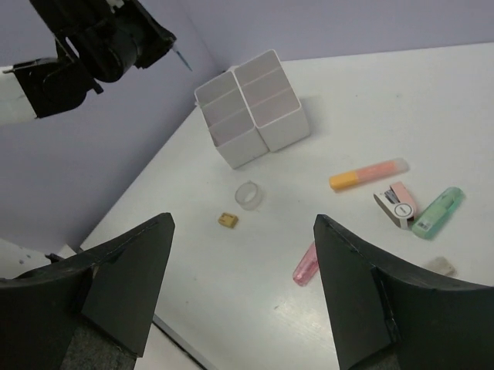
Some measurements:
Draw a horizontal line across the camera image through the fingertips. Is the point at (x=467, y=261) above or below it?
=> below
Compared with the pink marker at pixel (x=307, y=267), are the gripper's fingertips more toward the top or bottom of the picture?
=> top
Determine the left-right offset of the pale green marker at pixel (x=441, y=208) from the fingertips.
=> right by 9.8 inches
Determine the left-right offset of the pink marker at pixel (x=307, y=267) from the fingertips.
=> right by 3.2 inches
